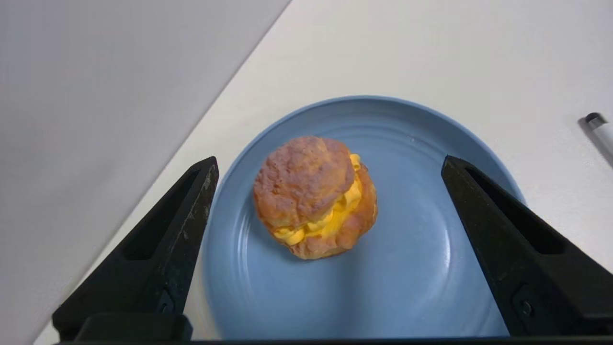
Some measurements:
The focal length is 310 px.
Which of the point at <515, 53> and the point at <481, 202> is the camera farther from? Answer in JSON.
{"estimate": "point at <515, 53>"}
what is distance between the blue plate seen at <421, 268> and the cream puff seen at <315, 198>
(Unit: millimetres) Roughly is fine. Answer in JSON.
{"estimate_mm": 85}
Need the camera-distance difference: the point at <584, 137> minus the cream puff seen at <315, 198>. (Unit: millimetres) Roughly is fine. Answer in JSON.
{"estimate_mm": 34}
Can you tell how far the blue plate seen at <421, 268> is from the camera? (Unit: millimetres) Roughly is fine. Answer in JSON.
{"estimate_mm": 195}
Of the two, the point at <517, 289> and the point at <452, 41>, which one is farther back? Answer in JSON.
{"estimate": "point at <452, 41>"}
